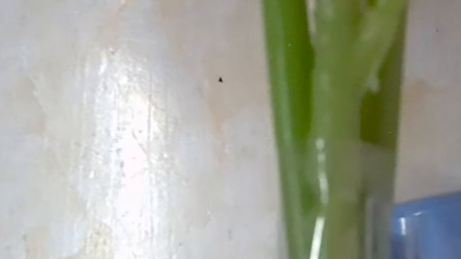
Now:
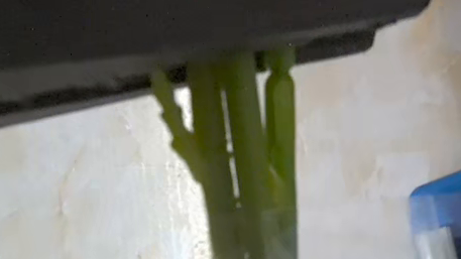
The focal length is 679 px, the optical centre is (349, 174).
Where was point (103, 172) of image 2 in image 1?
[0, 138]
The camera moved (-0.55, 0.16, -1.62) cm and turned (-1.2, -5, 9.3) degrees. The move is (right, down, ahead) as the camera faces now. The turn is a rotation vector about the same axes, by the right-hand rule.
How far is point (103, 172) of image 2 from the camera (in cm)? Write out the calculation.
Match in image 1: (0, 138)
Lens distortion: small
With the camera's turn undone = (0, 138) rotated by (1.2, 5, -9.3) degrees = (69, 175)
Shift in x = 69 - 103 = -34 px
Pixels from centre = 69 - 349 = -280 px
Depth = (focal length · move right - pixels from centre · move ahead) / shift = (679 · (-0.55) - (-280) · (-1.62)) / (-34) = (-373.45 - 453.6) / (-34) = -827.05 / (-34) = 24.3 cm
